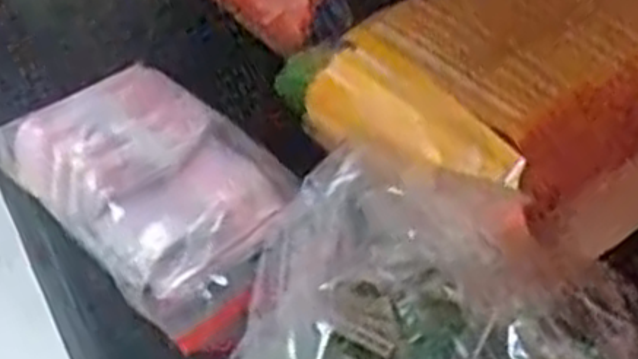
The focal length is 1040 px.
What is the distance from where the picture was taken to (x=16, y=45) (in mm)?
1139

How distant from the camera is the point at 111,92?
85.4cm

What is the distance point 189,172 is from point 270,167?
0.212ft

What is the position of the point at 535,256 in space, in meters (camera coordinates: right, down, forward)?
(0.177, 0.063, 0.860)

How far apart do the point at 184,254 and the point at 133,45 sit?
0.45 m

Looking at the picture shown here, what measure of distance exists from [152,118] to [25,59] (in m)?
0.40

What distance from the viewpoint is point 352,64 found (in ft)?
2.79

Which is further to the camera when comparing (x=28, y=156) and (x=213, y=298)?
(x=28, y=156)

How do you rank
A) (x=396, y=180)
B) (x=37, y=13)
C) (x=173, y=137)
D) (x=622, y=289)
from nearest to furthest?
1. (x=396, y=180)
2. (x=622, y=289)
3. (x=173, y=137)
4. (x=37, y=13)

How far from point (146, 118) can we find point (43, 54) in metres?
0.39

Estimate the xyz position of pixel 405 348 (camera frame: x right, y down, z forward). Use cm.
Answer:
(5.3, 10.5, 64.9)

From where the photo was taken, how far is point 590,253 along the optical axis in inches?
34.66

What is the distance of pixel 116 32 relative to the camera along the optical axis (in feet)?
3.75

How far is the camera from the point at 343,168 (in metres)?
0.60

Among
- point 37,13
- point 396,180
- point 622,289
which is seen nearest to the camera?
point 396,180

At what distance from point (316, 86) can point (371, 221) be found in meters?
0.25

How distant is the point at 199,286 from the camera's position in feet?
2.45

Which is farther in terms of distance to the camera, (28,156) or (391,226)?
(28,156)

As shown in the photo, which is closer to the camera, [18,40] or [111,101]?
[111,101]

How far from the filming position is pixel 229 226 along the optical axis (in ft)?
2.59

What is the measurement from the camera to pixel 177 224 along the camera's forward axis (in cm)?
78.7

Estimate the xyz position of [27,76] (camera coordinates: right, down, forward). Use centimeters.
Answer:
(-33.8, -11.9, 119.1)

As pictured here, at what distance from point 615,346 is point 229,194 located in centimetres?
31.6
